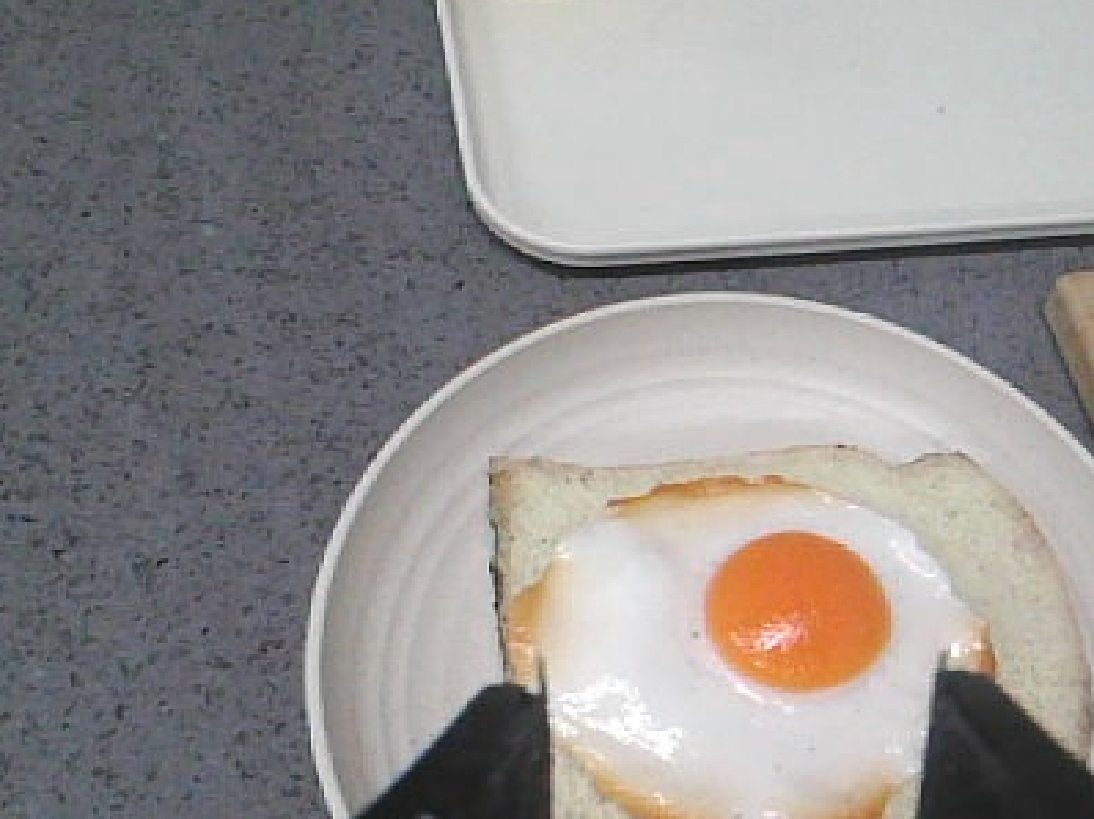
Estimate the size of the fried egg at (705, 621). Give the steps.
Real size ≈ 9.0 cm
Opposite edges: (585, 524), (903, 779)
Size in pixels = √((903 − 585)² + (779 − 524)²) = 408 px
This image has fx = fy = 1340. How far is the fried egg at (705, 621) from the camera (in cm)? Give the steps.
Depth = focal length × real size ÷ size in pixels = 1340 × 9.0 ÷ 408 = 29.6 cm
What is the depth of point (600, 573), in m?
0.300
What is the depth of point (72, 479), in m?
0.324
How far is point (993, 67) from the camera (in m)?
0.463
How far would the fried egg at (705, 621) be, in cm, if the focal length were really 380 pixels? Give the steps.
Depth = focal length × real size ÷ size in pixels = 380 × 9.0 ÷ 408 = 8.4 cm
